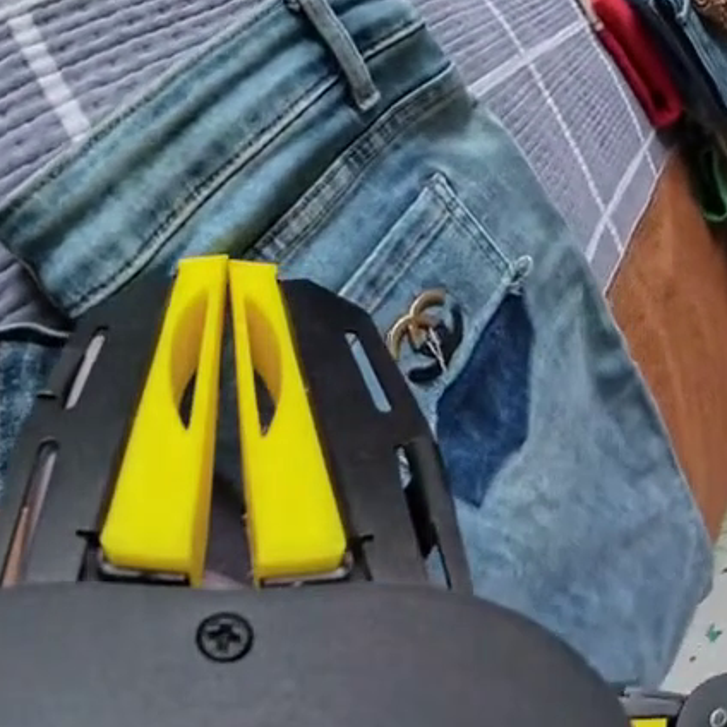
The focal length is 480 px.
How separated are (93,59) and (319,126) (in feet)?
0.51

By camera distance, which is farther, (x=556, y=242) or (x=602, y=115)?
(x=602, y=115)

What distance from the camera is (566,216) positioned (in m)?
0.53

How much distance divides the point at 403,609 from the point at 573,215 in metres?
0.57

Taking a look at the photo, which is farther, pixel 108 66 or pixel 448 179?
pixel 448 179

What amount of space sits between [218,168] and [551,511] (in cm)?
44.6

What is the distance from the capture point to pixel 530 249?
0.40 metres

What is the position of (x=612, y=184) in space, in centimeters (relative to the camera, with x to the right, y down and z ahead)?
(37.1, -23.2, 63.3)

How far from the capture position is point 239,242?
25.2cm

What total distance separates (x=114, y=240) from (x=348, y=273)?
14.0cm

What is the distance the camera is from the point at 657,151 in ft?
2.48

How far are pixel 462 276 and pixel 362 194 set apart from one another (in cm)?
9.4

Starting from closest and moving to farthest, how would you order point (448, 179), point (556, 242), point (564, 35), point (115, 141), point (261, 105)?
point (115, 141) → point (261, 105) → point (448, 179) → point (556, 242) → point (564, 35)

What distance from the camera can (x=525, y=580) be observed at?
46.6 cm

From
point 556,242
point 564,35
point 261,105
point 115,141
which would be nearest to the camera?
point 115,141

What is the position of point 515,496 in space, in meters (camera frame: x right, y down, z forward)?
(0.142, 0.123, 0.442)

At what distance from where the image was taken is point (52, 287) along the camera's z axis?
195 millimetres

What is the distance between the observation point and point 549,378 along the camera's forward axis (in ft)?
1.50

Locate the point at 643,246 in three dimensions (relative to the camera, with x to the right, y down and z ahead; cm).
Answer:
(43.0, -15.1, 67.1)

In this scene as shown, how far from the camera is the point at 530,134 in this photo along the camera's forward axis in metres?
0.49

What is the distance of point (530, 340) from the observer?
0.42 m

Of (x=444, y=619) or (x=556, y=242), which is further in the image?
(x=556, y=242)

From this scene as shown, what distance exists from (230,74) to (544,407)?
393 mm
